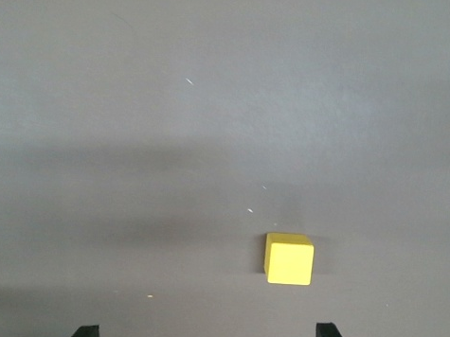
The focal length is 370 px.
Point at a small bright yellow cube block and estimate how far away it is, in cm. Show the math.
Position in the image: (290, 252)
Endpoints: (266, 257), (313, 260)
Size in pixels = √((313 − 266)² + (260 − 257)²) = 47 px
Actual size ≈ 5.4 cm
Distance = focal length × actual size ÷ size in pixels = 370 × 5.4 ÷ 47 = 42.5 cm
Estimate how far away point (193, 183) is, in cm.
44.7
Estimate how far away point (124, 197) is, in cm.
45.0
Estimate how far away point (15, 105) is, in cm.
42.7
